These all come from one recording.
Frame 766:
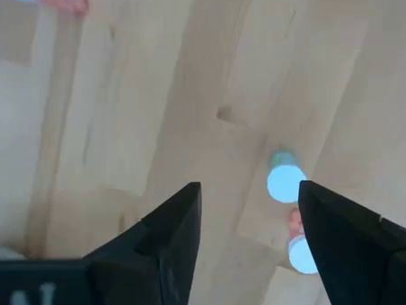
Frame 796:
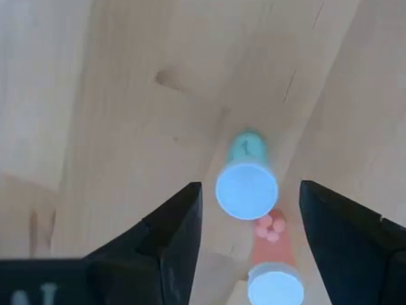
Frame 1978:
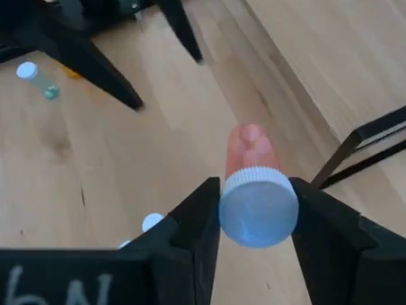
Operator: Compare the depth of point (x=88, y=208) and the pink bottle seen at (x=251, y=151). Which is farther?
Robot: Point (x=88, y=208) is more distant.
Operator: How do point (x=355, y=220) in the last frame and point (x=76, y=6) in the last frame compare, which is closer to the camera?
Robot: That's point (x=355, y=220) in the last frame.
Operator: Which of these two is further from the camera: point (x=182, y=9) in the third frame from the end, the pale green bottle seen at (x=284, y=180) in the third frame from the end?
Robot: Probably point (x=182, y=9) in the third frame from the end.
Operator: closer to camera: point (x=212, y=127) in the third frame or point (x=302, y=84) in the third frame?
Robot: The nearer one is point (x=302, y=84) in the third frame.
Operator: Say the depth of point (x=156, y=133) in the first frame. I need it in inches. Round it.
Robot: Roughly 11 in.
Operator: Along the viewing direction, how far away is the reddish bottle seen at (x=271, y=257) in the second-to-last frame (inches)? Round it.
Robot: Somewhere near 6 in.
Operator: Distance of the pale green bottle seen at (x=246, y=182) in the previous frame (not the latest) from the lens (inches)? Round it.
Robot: About 5 in.
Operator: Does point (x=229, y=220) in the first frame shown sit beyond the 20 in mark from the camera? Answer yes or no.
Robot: no
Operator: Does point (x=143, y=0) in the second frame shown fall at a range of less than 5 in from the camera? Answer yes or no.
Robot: no
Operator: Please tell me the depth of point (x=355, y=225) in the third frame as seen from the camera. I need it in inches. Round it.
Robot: About 3 in from the camera.
